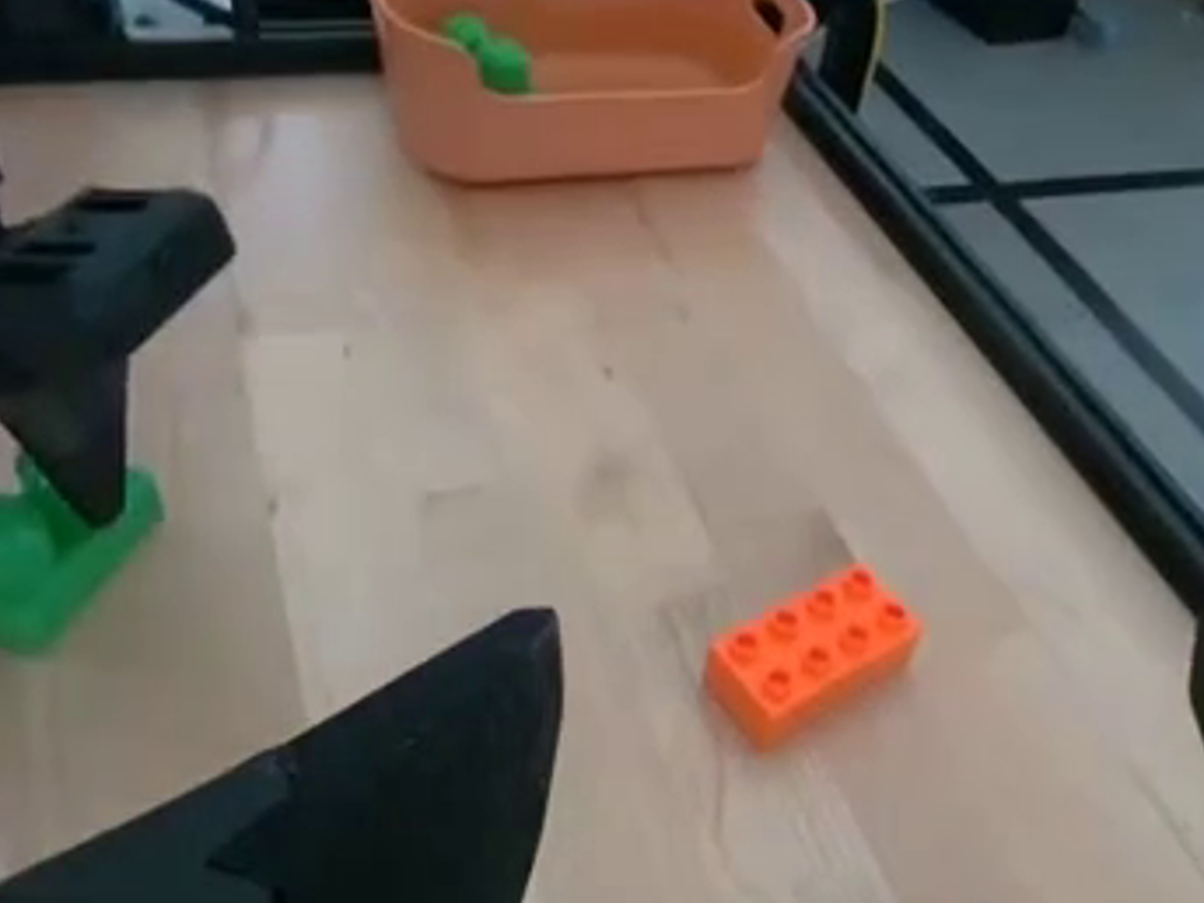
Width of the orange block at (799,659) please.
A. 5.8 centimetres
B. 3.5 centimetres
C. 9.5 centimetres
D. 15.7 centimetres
B
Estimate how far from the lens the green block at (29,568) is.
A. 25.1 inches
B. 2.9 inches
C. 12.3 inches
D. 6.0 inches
C
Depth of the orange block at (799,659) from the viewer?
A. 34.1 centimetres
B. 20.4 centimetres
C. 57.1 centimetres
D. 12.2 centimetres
A
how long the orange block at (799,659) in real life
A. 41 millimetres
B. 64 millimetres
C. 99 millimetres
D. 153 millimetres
B
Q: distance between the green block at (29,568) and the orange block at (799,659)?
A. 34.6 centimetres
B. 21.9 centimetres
B
